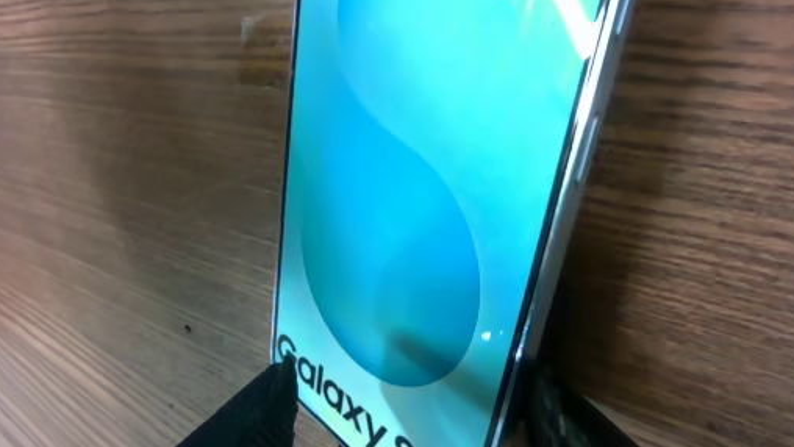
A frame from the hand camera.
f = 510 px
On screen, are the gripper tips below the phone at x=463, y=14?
Yes.
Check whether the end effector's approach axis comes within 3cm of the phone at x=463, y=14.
No.
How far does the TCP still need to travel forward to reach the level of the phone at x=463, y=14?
Around 1.2cm.
